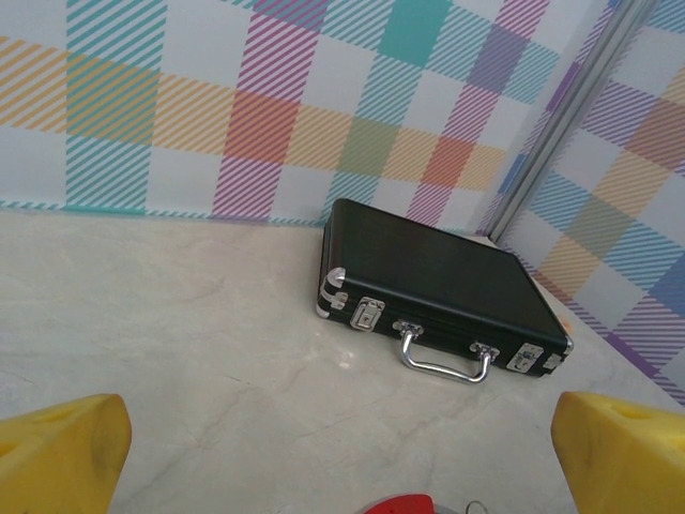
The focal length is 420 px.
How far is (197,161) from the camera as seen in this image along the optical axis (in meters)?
0.543

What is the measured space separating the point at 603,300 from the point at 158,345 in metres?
0.732

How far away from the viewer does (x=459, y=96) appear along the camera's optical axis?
2.201ft

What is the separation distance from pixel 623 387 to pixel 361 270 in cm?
41.1

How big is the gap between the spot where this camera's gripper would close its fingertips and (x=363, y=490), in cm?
26.8

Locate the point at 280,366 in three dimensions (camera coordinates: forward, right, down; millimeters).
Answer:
(393, -52, 101)

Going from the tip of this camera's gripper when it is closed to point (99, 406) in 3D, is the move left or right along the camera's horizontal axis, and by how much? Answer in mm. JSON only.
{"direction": "left", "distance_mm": 48}

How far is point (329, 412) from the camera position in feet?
1.213

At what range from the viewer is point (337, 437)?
0.352 meters

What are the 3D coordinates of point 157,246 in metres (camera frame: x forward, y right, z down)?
(0.479, -0.204, -0.013)

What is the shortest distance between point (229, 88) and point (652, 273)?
0.706 m

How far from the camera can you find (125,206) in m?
0.535

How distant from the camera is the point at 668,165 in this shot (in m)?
0.662

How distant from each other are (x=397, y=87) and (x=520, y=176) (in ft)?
1.244

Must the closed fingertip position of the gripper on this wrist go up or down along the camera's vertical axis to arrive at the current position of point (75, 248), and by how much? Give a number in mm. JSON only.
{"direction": "up", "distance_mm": 45}

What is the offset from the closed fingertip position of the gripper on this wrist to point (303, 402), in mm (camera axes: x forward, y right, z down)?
(276, -30, 91)

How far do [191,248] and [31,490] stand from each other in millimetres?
450

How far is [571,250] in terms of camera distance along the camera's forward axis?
0.790 metres

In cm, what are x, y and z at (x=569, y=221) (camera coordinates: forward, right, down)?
(79.3, 44.3, -7.1)

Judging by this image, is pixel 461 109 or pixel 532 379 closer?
pixel 532 379

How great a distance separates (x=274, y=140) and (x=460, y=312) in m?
0.332

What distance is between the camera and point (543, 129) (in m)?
0.800

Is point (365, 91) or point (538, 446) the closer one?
point (538, 446)

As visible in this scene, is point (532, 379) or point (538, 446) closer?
point (538, 446)

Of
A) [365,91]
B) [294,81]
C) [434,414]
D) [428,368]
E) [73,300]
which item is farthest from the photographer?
[365,91]

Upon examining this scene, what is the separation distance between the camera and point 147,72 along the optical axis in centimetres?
45.9

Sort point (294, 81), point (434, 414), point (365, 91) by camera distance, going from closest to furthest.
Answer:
1. point (434, 414)
2. point (294, 81)
3. point (365, 91)
